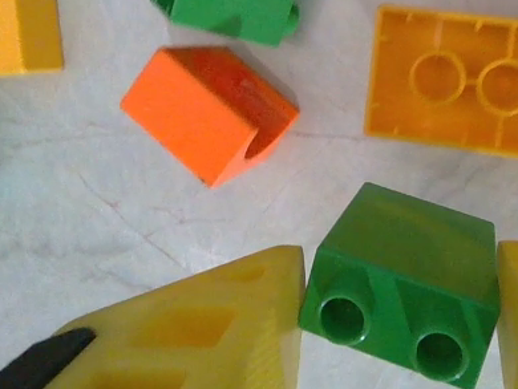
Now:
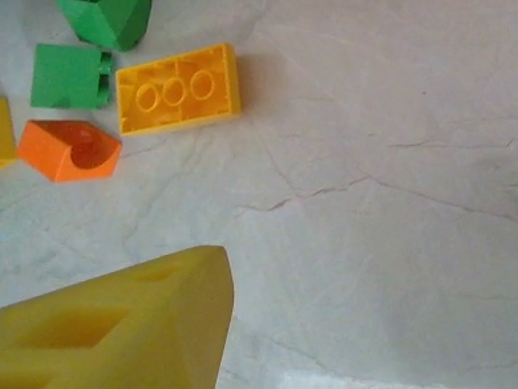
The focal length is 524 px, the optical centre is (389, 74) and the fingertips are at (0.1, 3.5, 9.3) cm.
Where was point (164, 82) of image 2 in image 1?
[485, 62]
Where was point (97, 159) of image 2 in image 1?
[264, 139]
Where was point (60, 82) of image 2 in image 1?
out of view
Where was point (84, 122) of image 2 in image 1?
[228, 53]
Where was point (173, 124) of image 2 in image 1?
[489, 150]
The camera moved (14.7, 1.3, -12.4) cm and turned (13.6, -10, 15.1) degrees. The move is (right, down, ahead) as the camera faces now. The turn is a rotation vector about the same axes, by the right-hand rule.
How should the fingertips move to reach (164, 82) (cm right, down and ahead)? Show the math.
Same point in image 1: (485, 62)
Lens distortion: small
With the camera's turn undone = (485, 62) rotated by (-13.6, 10, -15.1) degrees = (596, 150)
Parallax in x = 596 - 164 = 432 px
Pixels from centre = 596 - 389 = 207 px
Depth = (focal length × move right - pixels from centre × move ahead) / parallax = (524 × 14.7 - 207 × (-12.4)) / 432 = (7702.8 - (-2566.8)) / 432 = 10269.6 / 432 = 23.8 cm
Right of the camera = (x - centre x) × depth / focal length = (164 - 389) × 23.8 / 524 = -10.2 cm
Down from the camera = (y - centre y) × depth / focal length = (82 - 74) × 23.8 / 524 = 0.4 cm
Offset = (right, down, depth) - fingertips = (-10.2, 0.4, 23.8) - (0.1, 3.5, 9.3) = (-10.3, -3.1, 14.5) cm
Between the fingers? no
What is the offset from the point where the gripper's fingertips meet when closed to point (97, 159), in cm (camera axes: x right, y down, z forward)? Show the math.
Same point in image 1: (264, 139)
Lens distortion: small
With the camera's turn undone = (264, 139) rotated by (-13.6, 10, -15.1) degrees = (391, 288)
Parallax in x = 391 - 97 = 294 px
Pixels from centre = 391 - 389 = 2 px
Depth = (focal length × move right - pixels from centre × move ahead) / parallax = (524 × 14.7 - 2 × (-12.4)) / 294 = (7702.8 - (-24.8)) / 294 = 7727.6 / 294 = 26.3 cm
Right of the camera = (x - centre x) × depth / focal length = (97 - 389) × 26.3 / 524 = -14.7 cm
Down from the camera = (y - centre y) × depth / focal length = (159 - 74) × 26.3 / 524 = 4.3 cm
Offset = (right, down, depth) - fingertips = (-14.7, 4.3, 26.3) - (0.1, 3.5, 9.3) = (-14.8, 0.8, 17.0) cm
Between the fingers? no
